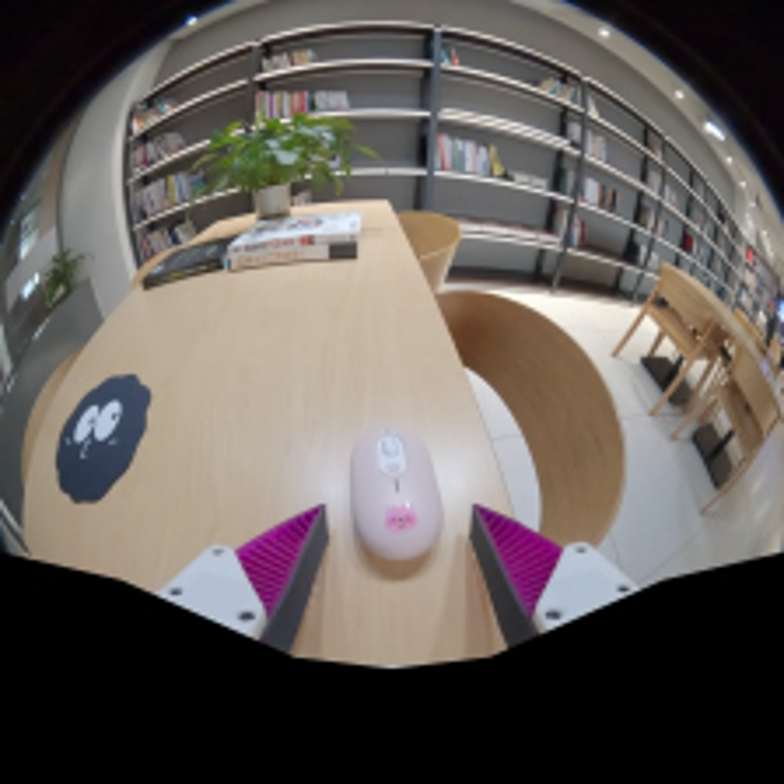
- d(the green plant @ (x=267, y=152), the white mouse @ (x=397, y=498)): 723 millimeters
- more distant: the green plant @ (x=267, y=152) or the white mouse: the green plant
- the white mouse width: 55 millimeters
